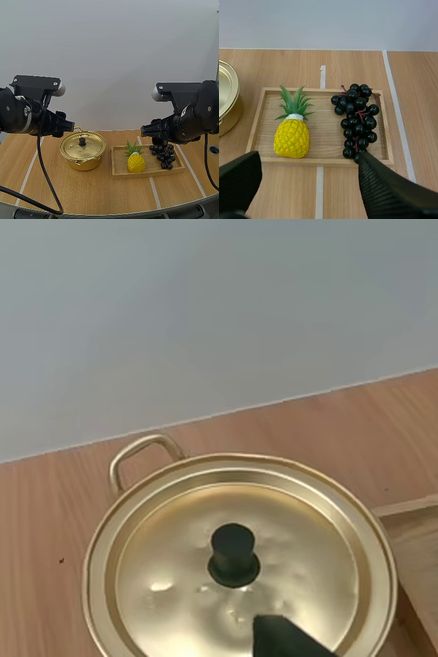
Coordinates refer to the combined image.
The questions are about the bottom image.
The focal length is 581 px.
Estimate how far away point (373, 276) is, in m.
0.428
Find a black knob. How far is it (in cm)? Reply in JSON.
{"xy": [234, 554], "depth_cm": 29.5}
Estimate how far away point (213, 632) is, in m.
0.298
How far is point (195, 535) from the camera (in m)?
0.337
